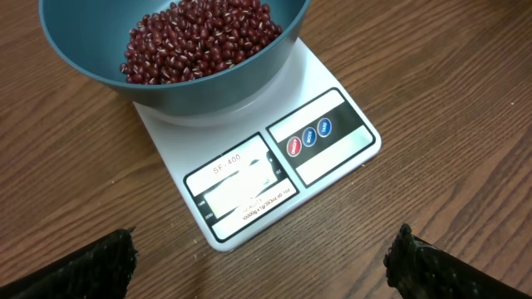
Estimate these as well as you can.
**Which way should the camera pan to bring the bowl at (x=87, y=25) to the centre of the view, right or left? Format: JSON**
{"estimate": "left"}

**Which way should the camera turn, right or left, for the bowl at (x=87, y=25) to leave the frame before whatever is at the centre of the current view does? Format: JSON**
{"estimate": "right"}

